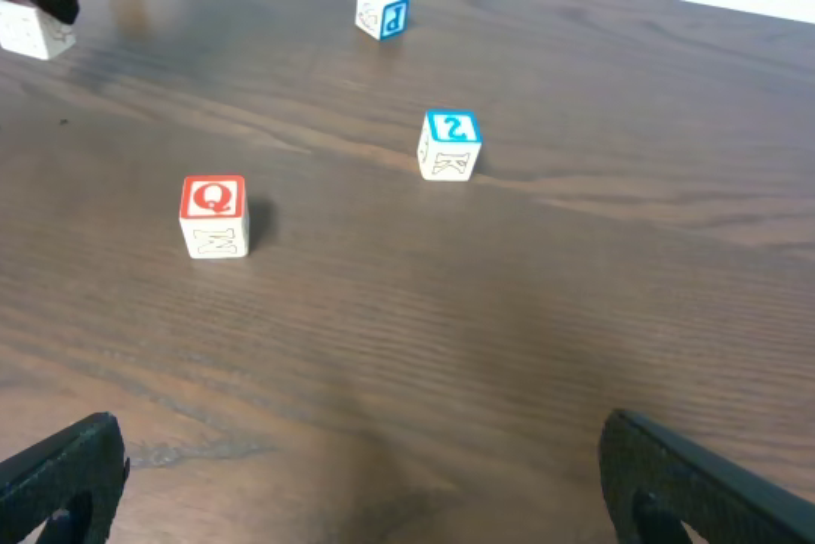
left or right the cube seen at x=213, y=216:
left
fingertip plane to the cube seen at x=213, y=216 (centimeters):
15.1
